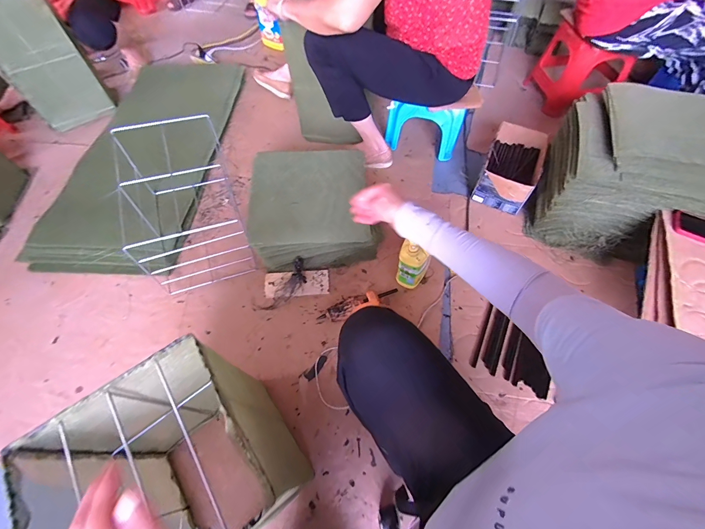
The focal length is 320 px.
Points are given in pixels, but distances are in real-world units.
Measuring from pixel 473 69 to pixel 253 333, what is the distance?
3.380 feet

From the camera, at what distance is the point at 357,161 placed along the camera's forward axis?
978 mm

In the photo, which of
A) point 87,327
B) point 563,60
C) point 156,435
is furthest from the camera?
point 563,60

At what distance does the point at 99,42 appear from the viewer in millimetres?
1273

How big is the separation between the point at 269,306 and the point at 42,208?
3.179ft

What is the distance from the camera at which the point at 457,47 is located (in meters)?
0.922

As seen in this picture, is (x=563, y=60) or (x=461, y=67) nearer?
(x=461, y=67)

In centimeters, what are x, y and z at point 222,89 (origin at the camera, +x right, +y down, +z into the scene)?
(-63.9, -86.2, 156.9)

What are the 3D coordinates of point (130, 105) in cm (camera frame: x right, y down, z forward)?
(-100.5, -72.3, 144.5)

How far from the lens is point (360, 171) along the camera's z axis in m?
0.946

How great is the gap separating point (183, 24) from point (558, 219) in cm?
241.2

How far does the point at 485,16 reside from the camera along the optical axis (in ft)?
2.916

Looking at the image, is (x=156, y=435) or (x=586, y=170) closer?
(x=156, y=435)

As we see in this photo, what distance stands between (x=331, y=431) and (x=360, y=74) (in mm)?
1020

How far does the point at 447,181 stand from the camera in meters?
1.209

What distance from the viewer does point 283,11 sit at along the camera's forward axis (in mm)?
899

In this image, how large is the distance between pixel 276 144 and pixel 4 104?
126.9 cm

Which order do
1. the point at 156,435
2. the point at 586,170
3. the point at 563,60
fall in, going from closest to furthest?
the point at 156,435 → the point at 586,170 → the point at 563,60

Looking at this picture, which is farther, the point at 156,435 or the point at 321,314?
the point at 321,314

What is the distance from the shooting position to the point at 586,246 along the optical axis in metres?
0.986

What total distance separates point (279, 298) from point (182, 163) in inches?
24.33

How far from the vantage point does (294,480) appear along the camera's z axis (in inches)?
22.52

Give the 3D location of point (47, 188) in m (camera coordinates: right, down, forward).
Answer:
(-1.171, -0.294, 1.223)
